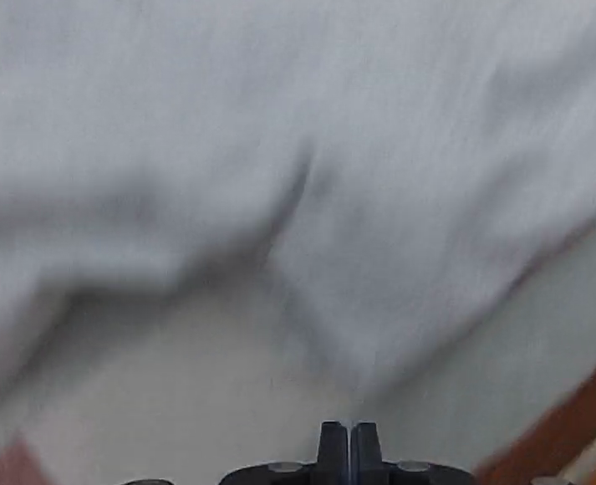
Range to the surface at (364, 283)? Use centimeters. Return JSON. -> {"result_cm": 16.9}
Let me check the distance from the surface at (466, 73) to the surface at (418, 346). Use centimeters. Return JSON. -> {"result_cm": 8.1}
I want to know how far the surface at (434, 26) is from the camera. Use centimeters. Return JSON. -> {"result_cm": 17.7}
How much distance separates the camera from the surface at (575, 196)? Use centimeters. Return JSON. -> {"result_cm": 16.9}
